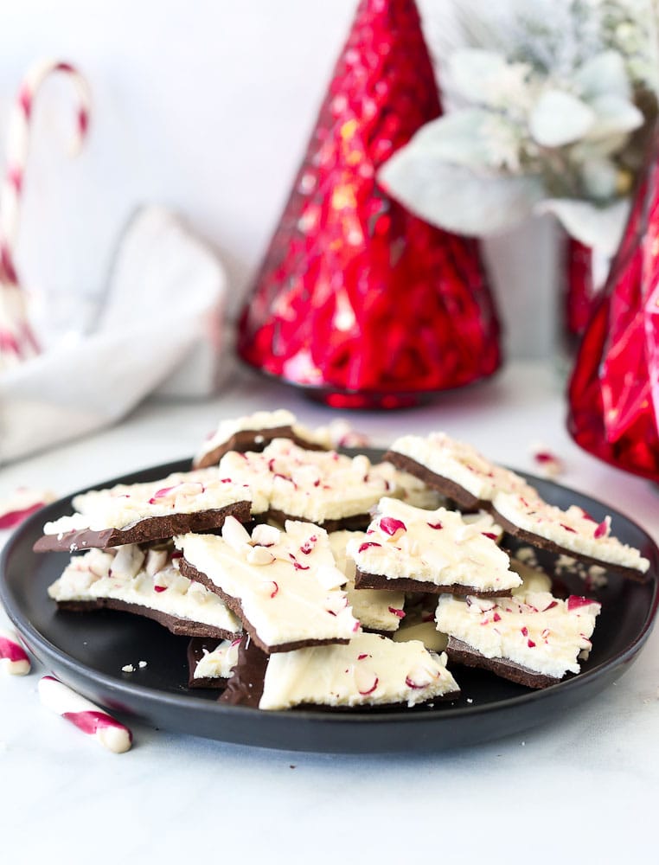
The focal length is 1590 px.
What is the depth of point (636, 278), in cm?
70.3
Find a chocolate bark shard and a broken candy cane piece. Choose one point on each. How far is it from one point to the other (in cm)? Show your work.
Chocolate bark shard: at (335, 660), depth ≈ 51.7 cm
Broken candy cane piece: at (85, 714), depth ≈ 52.9 cm
Difference in the image plane ≈ 8.6 cm
Depth difference = 52.9 - 51.7 = 1.2 cm
Total distance = sqrt(difference in the image plane^2 + depth difference^2) = sqrt(8.6^2 + 1.2^2) = 8.7 cm
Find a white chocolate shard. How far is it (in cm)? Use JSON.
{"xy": [150, 501], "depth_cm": 57.4}
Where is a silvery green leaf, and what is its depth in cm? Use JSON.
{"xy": [458, 193], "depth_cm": 80.0}
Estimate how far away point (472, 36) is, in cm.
82.2
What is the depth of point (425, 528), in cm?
57.0
